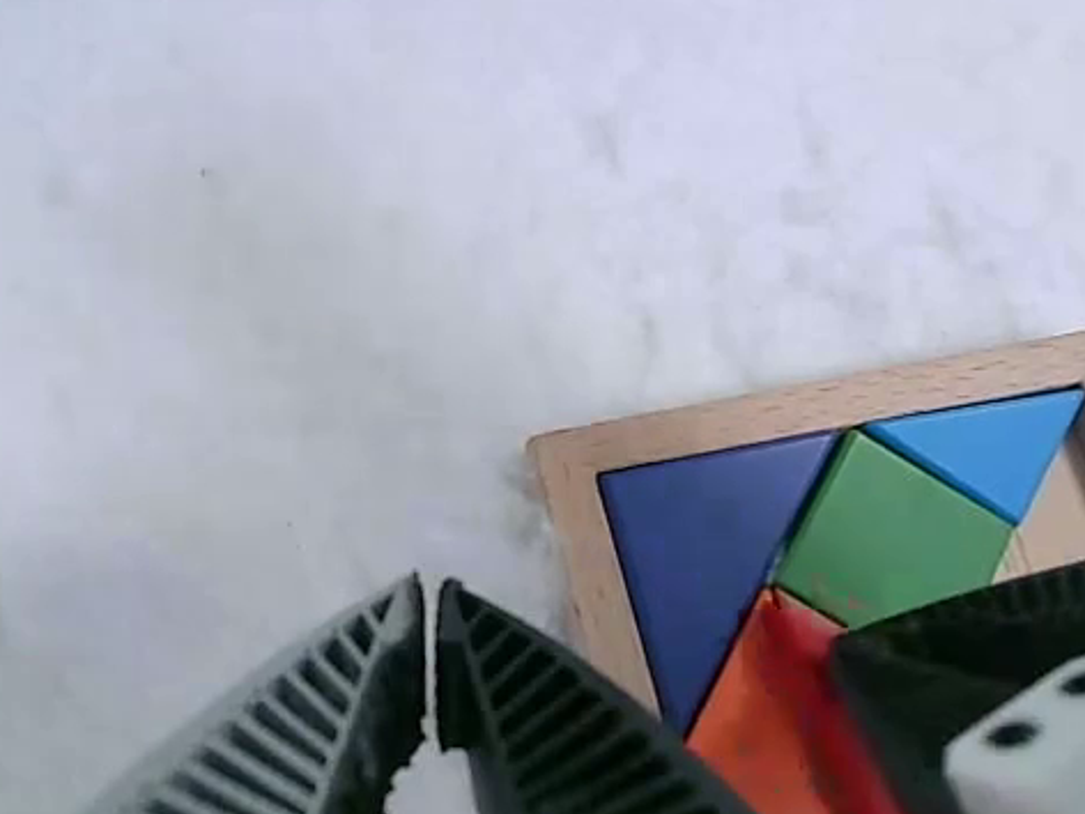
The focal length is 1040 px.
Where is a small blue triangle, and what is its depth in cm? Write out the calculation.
Location: (994, 449)
Edges: (974, 405), (991, 509)
Size in the image = sqrt((991 - 974)^2 + (509 - 405)^2) = 105 px
Actual size: about 2.0 cm
Distance from the camera = focal length * actual size / size in the image = 1040 * 2.0 / 105 = 19.8 cm
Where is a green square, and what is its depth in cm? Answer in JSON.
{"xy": [890, 541], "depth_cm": 18.6}
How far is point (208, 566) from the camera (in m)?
0.178
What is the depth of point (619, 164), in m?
0.216
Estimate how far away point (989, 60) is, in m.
0.238
